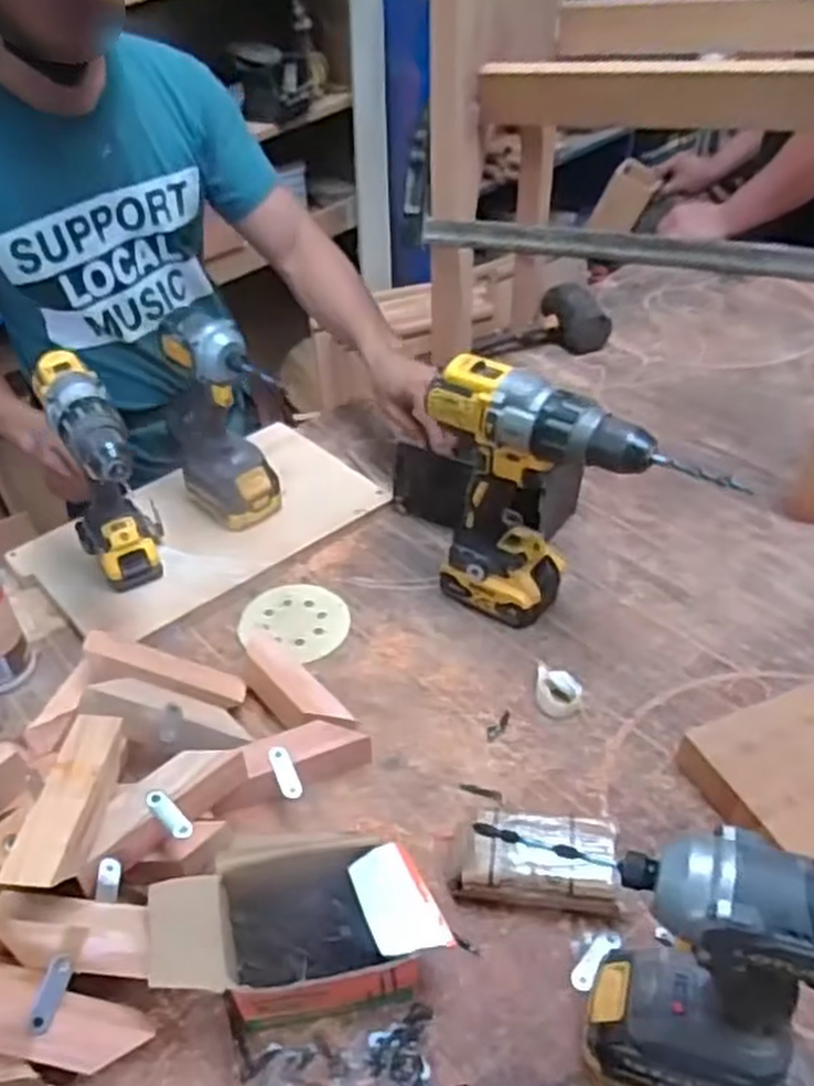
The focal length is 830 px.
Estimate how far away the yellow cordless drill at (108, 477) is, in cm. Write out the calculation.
Edges: (55, 350), (140, 587)
Physical span ≈ 27.0 cm
Span in the image = √((140 - 55)² + (587 - 350)²) = 252 px
Distance from the camera = focal length × physical span / span in the image = 830 × 27.0 / 252 = 88.9 cm
